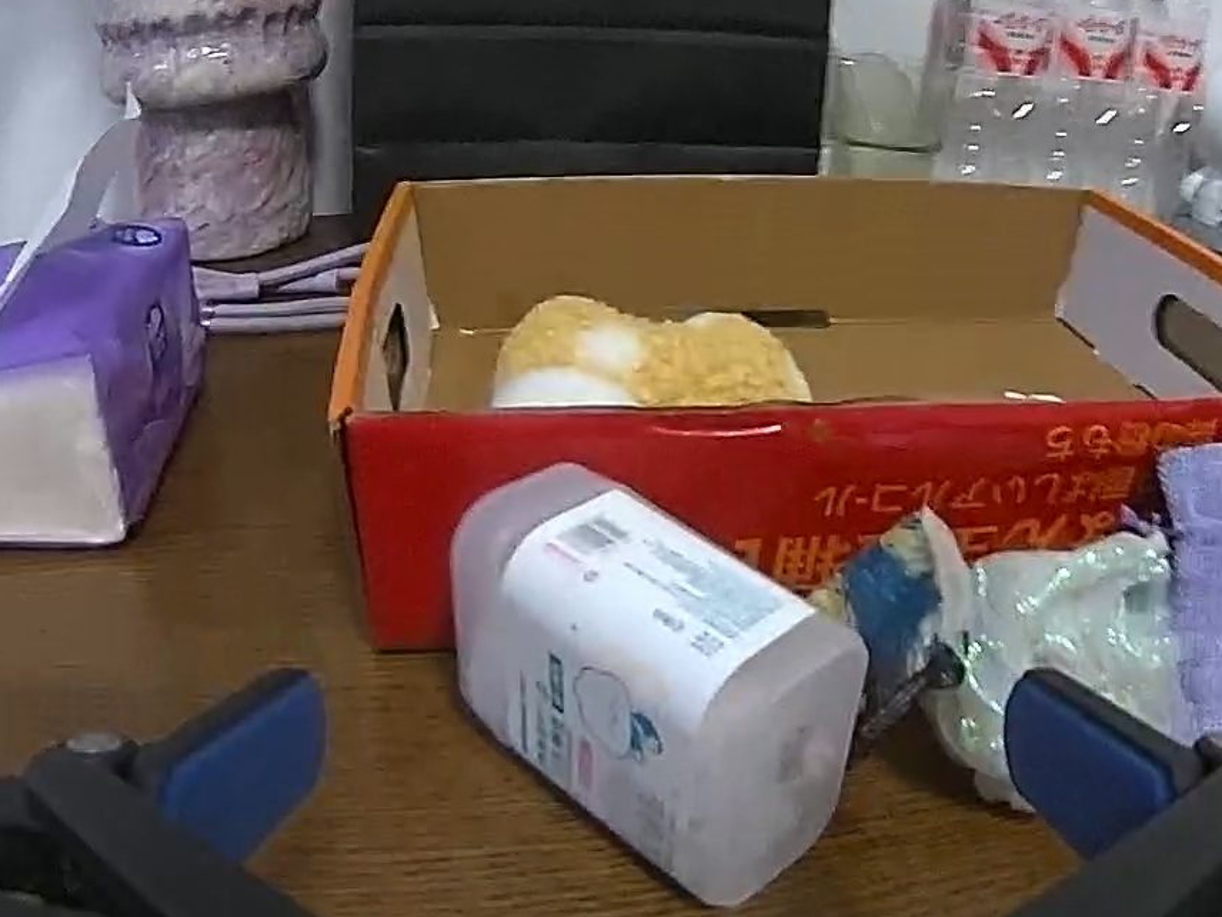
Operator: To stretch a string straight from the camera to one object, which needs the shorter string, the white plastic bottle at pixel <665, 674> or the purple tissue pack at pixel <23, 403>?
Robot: The white plastic bottle
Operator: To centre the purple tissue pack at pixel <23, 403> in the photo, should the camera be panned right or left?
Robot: Left
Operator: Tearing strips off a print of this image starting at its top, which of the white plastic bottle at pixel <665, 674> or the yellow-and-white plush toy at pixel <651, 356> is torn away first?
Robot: The yellow-and-white plush toy
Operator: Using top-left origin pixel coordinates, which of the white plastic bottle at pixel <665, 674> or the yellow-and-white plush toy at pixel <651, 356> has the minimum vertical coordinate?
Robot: The yellow-and-white plush toy
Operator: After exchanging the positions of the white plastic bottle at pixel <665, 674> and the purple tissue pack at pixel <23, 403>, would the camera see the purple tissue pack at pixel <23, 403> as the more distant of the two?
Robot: No
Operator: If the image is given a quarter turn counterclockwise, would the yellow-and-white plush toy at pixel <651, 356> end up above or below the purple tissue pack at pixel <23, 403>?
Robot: Above
